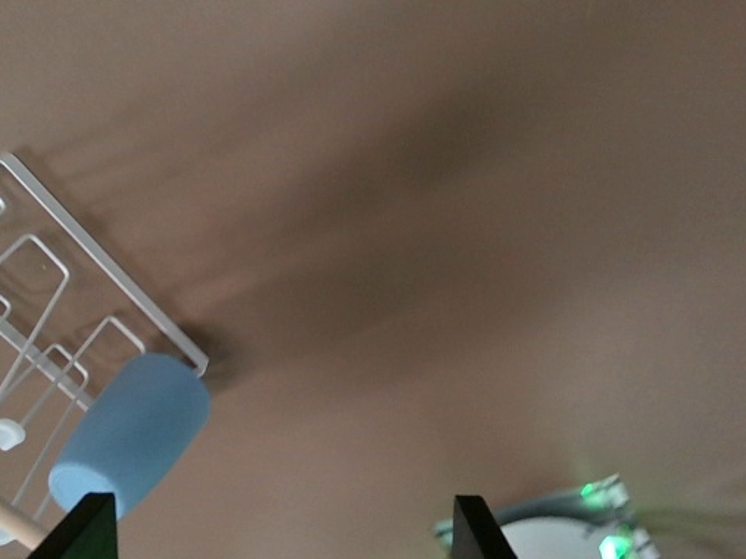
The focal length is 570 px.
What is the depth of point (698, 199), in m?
0.38
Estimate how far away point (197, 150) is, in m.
0.39
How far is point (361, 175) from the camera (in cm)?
38.8
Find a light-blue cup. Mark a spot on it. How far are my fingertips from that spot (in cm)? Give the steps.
Where the fingertips would meet: pixel (288, 504), depth ≈ 16.4 cm
Light-blue cup: pixel (124, 422), depth ≈ 38.6 cm
Ahead = object depth - fingertip depth = 38.6 - 16.4 = 22.2 cm
Right of the fingertips ≈ -12.5 cm
Down from the fingertips ≈ 2.9 cm
Straight-line distance = sqrt(ahead^2 + right^2 + down^2) = sqrt(22.2^2 + (-12.5)^2 + 2.9^2) = 25.6 cm
